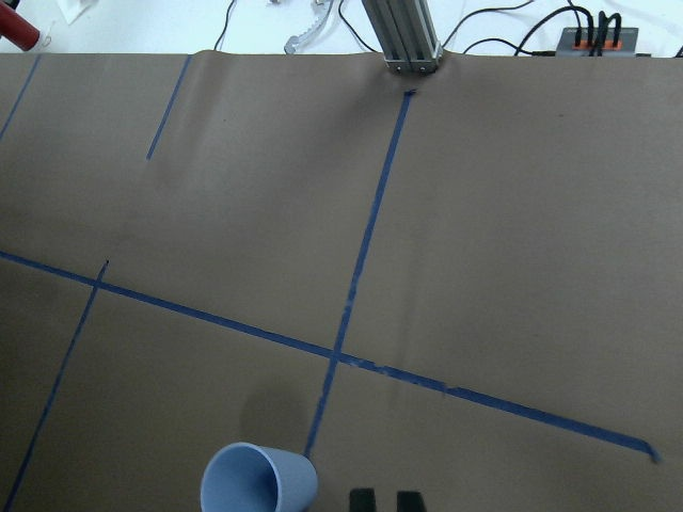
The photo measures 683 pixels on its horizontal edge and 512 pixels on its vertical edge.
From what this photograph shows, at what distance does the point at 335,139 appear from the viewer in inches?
24.59

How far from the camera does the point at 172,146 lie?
0.719m

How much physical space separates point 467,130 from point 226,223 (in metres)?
0.321

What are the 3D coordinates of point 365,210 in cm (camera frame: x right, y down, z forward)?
(2.8, -5.1, 57.4)

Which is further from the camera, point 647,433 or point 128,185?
point 128,185

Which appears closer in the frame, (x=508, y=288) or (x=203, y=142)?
(x=508, y=288)

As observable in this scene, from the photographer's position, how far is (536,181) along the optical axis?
52.7 centimetres

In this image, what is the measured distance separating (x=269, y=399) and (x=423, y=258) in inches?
9.00

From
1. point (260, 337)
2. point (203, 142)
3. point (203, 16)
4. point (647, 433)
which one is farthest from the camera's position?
point (203, 16)

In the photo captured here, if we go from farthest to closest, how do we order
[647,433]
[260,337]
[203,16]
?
1. [203,16]
2. [260,337]
3. [647,433]

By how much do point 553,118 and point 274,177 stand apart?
0.336 metres

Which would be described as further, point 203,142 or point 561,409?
point 203,142

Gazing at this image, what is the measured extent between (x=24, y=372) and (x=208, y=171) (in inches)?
15.00

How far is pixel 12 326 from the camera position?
718 millimetres

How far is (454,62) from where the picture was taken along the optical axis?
599 millimetres

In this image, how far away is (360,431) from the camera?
19.88 inches

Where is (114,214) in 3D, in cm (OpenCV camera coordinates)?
(-33.1, -5.7, 71.7)

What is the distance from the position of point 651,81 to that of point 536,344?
0.995ft

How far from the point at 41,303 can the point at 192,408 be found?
315 mm

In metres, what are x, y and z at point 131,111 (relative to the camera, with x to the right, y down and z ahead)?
(-0.328, -0.223, 0.769)

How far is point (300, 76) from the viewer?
0.676m

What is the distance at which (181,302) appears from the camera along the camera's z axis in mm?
626

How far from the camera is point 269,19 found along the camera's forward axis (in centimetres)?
94.7
